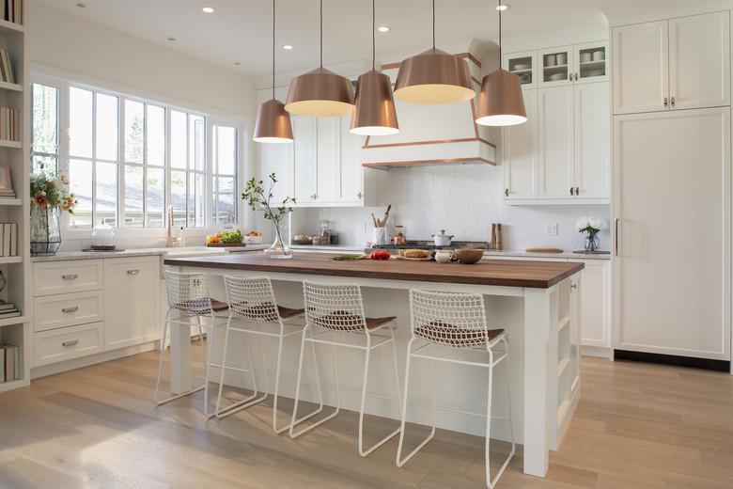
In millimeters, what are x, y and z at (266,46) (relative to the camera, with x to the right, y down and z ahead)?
(-998, -1972, 5496)

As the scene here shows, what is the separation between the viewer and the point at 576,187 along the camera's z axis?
198 inches

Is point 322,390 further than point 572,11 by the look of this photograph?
No

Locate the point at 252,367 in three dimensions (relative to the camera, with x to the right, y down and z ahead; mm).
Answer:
(-787, 845, 3799)

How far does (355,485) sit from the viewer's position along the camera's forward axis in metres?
2.47

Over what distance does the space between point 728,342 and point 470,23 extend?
3.36 m

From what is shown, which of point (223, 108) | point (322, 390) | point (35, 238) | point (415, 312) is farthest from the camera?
point (223, 108)

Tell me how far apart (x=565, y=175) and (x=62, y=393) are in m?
4.44

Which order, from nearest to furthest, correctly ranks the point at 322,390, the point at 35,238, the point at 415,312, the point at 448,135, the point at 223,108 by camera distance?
the point at 415,312 < the point at 322,390 < the point at 35,238 < the point at 448,135 < the point at 223,108

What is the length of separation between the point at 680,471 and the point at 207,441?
2.37 m

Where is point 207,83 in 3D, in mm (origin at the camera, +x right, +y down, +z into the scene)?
(-1748, -1769, 6051)

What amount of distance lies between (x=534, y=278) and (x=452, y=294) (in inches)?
15.2

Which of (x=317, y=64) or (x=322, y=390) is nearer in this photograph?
(x=322, y=390)

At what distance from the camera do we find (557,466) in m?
2.66

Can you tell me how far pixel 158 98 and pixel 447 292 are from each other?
415cm

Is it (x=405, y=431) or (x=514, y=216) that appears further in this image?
(x=514, y=216)

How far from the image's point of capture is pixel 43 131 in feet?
15.2

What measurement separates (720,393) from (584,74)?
2855 mm

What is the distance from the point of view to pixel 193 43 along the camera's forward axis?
539 centimetres

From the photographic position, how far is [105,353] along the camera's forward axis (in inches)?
182

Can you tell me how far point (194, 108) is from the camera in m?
5.90

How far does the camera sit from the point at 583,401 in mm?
3611

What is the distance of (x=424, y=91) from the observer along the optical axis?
3.22 m
